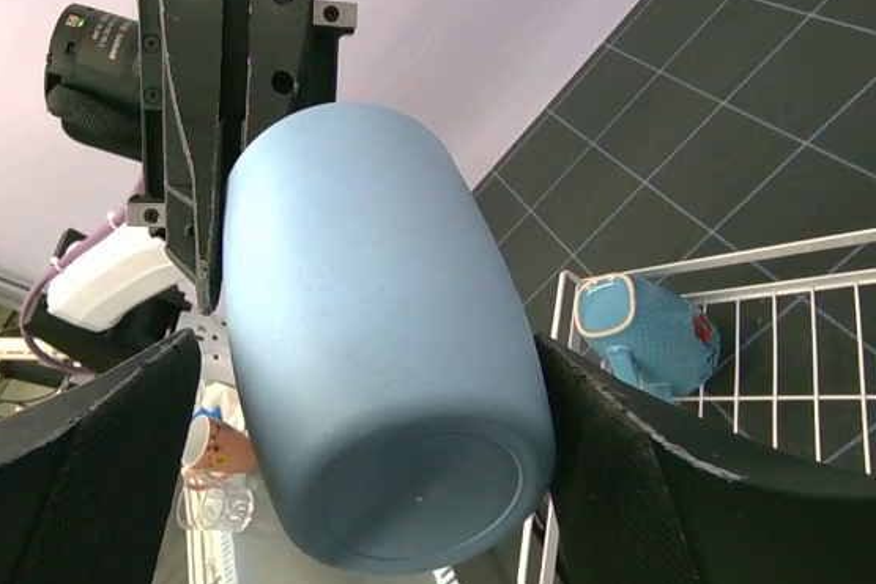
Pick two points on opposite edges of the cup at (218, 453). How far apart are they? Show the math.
Physical size ≈ 7.8 cm
Endpoints: (218, 472), (220, 420)
Size in pixels = √((220 − 218)² + (472 − 420)²) = 52 px
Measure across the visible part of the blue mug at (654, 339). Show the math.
Physical size ≈ 12.3 cm
Endpoints: (575, 300), (715, 370)
Size in pixels = √((715 − 575)² + (370 − 300)²) = 157 px
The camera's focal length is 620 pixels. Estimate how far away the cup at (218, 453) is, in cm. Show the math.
Depth = focal length × physical size ÷ size in pixels = 620 × 7.8 ÷ 52 = 93.0 cm
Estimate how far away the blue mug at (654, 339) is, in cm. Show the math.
Depth = focal length × physical size ÷ size in pixels = 620 × 12.3 ÷ 157 = 48.6 cm
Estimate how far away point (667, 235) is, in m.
0.613
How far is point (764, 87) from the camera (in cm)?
59.9
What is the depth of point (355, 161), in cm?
14.4
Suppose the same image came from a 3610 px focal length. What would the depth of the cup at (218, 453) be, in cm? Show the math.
Depth = focal length × physical size ÷ size in pixels = 3610 × 7.8 ÷ 52 = 541.5 cm
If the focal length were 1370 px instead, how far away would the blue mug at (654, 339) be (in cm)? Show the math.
Depth = focal length × physical size ÷ size in pixels = 1370 × 12.3 ÷ 157 = 107.3 cm
